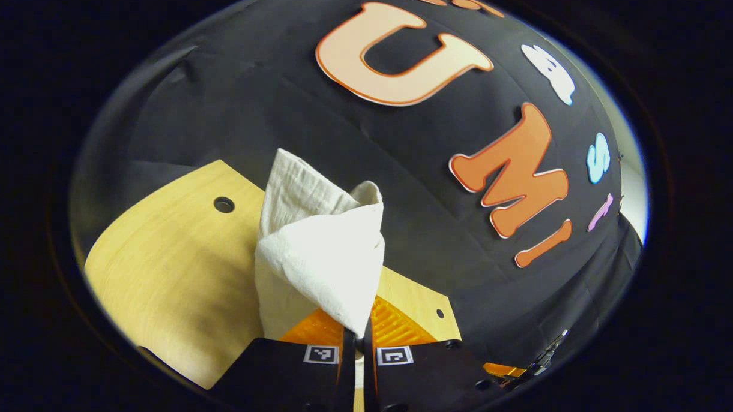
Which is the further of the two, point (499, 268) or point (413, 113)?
point (499, 268)

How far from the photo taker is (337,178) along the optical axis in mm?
452

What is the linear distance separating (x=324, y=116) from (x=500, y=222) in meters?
0.571

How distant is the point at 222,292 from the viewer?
254mm

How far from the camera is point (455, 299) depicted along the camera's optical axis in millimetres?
793

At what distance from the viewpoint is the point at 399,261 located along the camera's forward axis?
613 millimetres

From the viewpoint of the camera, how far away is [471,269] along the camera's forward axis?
24.75 inches

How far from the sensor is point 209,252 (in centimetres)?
29.5

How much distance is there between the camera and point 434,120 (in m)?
0.352

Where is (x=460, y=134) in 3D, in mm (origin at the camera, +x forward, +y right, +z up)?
(365, 209, 181)

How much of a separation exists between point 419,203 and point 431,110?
260 millimetres

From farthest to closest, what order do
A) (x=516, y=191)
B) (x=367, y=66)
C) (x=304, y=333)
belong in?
(x=516, y=191)
(x=367, y=66)
(x=304, y=333)

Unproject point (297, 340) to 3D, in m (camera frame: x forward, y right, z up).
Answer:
(0.069, -0.034, -0.076)

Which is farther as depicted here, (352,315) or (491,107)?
(491,107)

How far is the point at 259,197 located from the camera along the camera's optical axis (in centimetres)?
51.6

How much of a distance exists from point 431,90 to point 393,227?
404 millimetres

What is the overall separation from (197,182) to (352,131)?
1.450ft

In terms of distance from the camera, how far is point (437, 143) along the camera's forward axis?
0.386 m

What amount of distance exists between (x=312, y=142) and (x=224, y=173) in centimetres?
31.8

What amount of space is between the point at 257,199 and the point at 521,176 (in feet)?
2.436

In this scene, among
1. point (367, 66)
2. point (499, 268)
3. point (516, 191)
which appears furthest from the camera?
point (499, 268)

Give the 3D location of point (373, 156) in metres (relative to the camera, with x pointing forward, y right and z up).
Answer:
(0.417, 0.015, 0.127)
